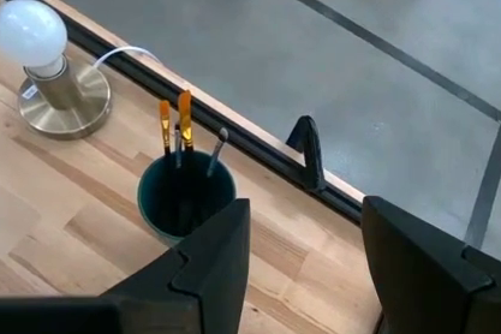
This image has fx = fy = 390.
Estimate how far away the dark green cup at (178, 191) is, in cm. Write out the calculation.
Actual size ≈ 7.9 cm
Edges: (145, 217), (219, 161)
Apparent size = √((219 − 145)² + (217 − 161)²) = 93 px
Depth = focal length × actual size / apparent size = 390 × 7.9 / 93 = 33.1 cm
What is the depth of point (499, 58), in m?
2.04
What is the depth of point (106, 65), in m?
0.49
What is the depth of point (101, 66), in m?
0.49
